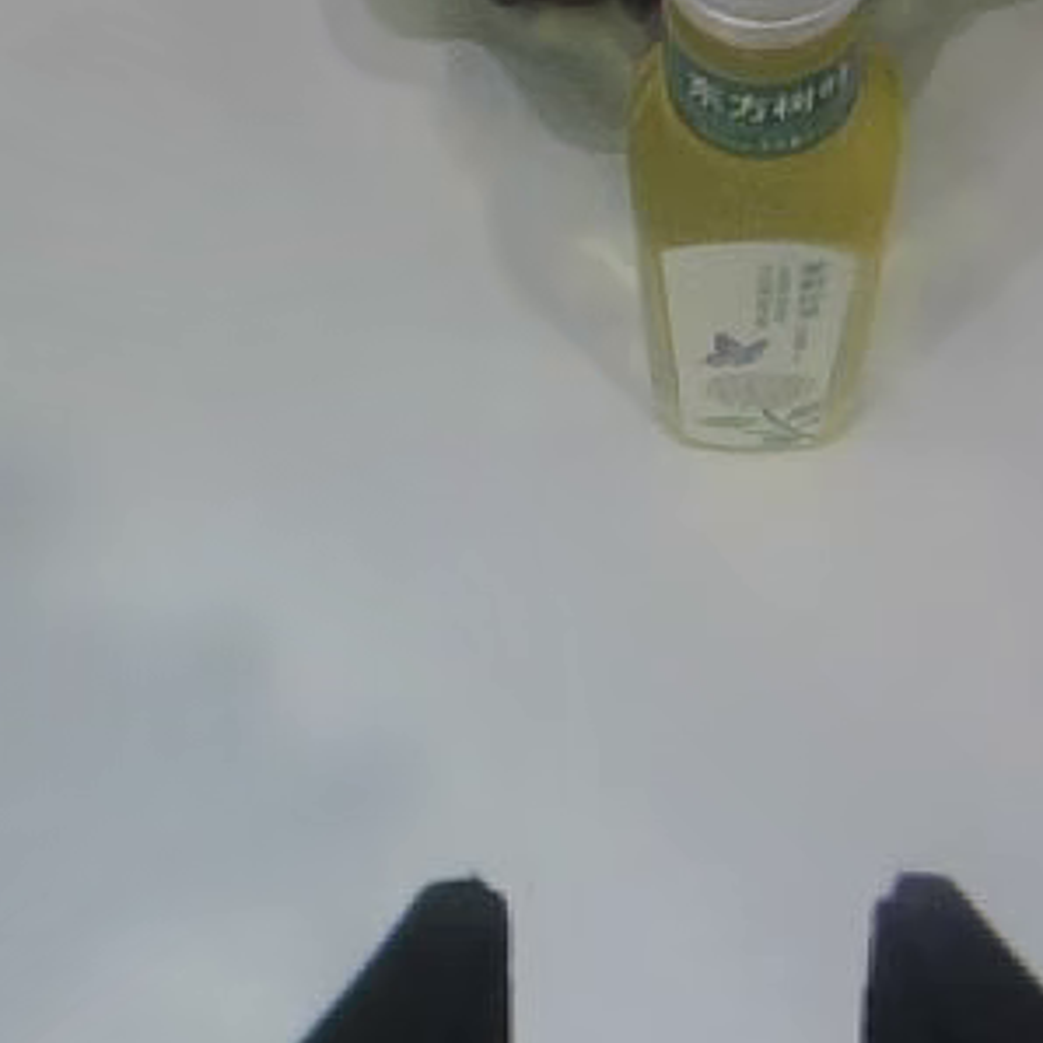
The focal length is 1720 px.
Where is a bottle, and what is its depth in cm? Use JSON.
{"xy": [764, 113], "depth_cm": 34.6}
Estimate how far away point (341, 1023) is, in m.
0.096
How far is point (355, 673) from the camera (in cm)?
47.7
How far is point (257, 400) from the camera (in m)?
0.505
